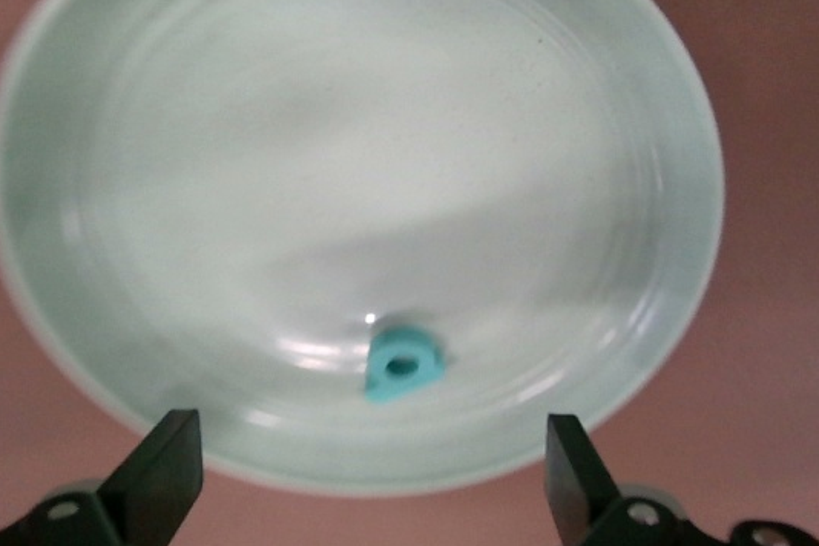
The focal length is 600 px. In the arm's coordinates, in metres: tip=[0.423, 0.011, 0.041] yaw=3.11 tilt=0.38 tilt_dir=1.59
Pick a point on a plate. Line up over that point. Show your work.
Plate: at (327, 108)
Going straight down, the gripper lands at: (382, 326)
Gap right in the picture ≈ -0.012 m
Gap up in the picture ≈ 0.078 m
Picture right, in the arm's axes = (cos(yaw), sin(yaw)) = (cos(3.11), sin(3.11)) = (-1.000, 0.032)
Picture up, in the arm's axes = (-sin(yaw), cos(yaw)) = (-0.032, -1.000)
Move = gap right × picture right + gap up × picture up = -0.012 × (-1.000, 0.032) + 0.078 × (-0.032, -1.000) = (0.010, -0.078) m
Target = tip + move = (0.423, 0.011) + (0.010, -0.078) = (0.433, -0.067) m
Distance to move = √(0.010² + (-0.078)²) = 0.079 m
Lined up before moving (within 0.02 m)? 0.079 ≥ 0.02, so no
